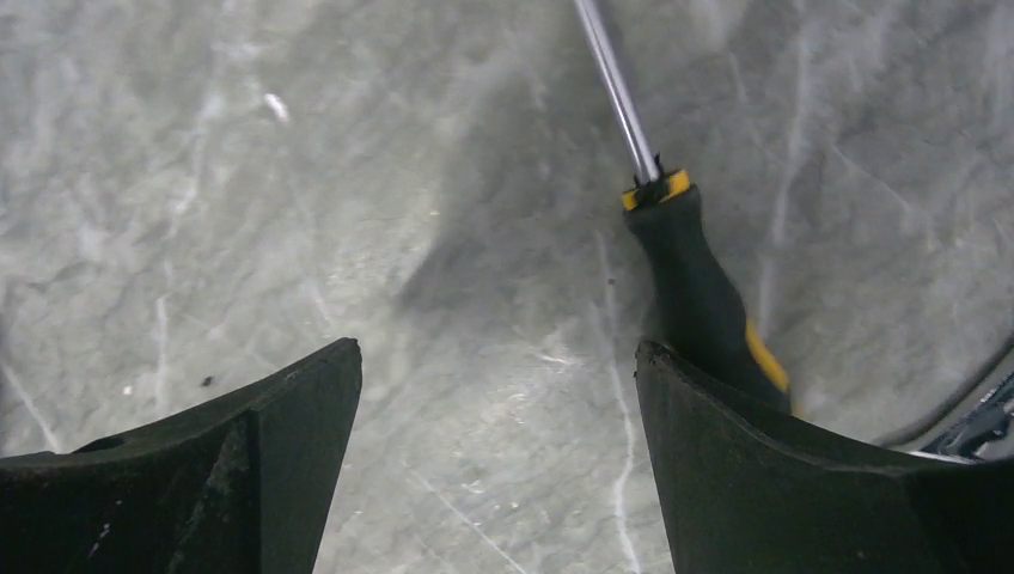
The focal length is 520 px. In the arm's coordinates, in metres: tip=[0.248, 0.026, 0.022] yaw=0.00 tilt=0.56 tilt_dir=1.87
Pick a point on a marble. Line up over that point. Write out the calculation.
Marble: pixel (304, 172)
Going straight down, the gripper lands at: (506, 330)
Error right in the image: about -0.061 m
Error up in the image: about 0.047 m
Image right, in the arm's axes = (cos(yaw), sin(yaw)) = (cos(0.00), sin(0.00)) = (1.000, 0.000)
Image up, in the arm's axes = (-sin(yaw), cos(yaw)) = (0.000, 1.000)
Move = error right * image right + error up * image up = -0.061 * (1.000, 0.000) + 0.047 * (0.000, 1.000) = (-0.061, 0.047) m
New position = tip + move = (0.248, 0.026) + (-0.061, 0.047) = (0.187, 0.073) m
Distance to move = sqrt((-0.061)^2 + 0.047^2) = 0.077 m
Lined up before the move (within 0.02 m)? 0.077 >= 0.02, so no
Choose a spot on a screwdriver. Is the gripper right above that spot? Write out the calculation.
Screwdriver: pixel (709, 331)
Going straight down, the gripper lands at: (506, 330)
Error right in the image: about 0.058 m
Error up in the image: about 0.007 m
Image right, in the arm's axes = (cos(yaw), sin(yaw)) = (cos(0.00), sin(0.00)) = (1.000, 0.000)
Image up, in the arm's axes = (-sin(yaw), cos(yaw)) = (0.000, 1.000)
Move = error right * image right + error up * image up = 0.058 * (1.000, 0.000) + 0.007 * (0.000, 1.000) = (0.058, 0.007) m
New position = tip + move = (0.248, 0.026) + (0.058, 0.007) = (0.306, 0.033) m
Distance to move = sqrt(0.058^2 + 0.007^2) = 0.058 m
Lined up (within 0.02 m)? 0.058 >= 0.02, so no
